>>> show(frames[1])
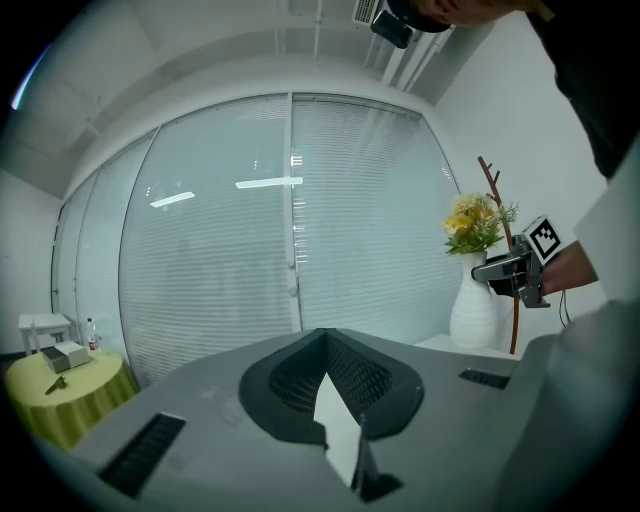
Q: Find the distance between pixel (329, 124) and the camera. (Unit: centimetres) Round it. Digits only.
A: 63
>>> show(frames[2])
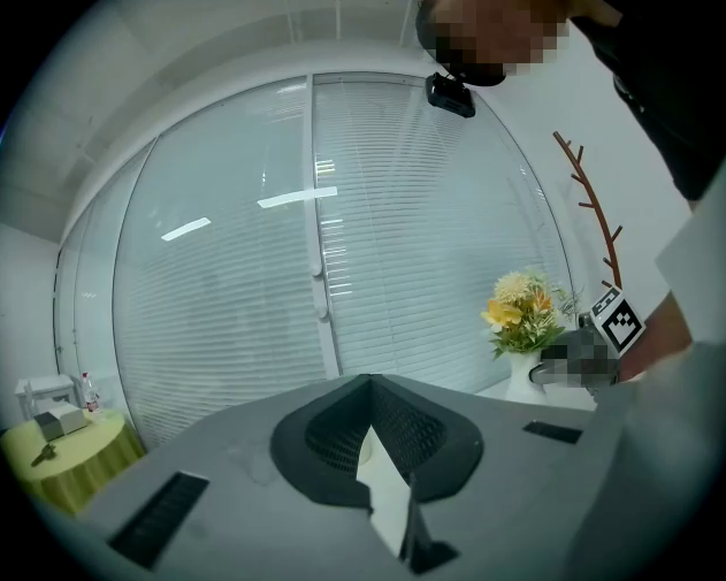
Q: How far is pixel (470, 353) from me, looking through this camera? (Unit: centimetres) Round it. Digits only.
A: 46
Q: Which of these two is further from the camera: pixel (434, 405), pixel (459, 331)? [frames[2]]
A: pixel (459, 331)
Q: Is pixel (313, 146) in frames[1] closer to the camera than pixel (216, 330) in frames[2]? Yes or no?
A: No
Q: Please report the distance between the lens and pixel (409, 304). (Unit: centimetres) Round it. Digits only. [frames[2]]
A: 46
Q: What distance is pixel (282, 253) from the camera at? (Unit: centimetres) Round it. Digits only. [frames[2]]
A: 44
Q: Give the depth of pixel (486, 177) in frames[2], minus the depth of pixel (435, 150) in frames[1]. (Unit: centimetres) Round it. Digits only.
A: -15
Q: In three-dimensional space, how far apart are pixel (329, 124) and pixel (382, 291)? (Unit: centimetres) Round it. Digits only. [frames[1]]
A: 84
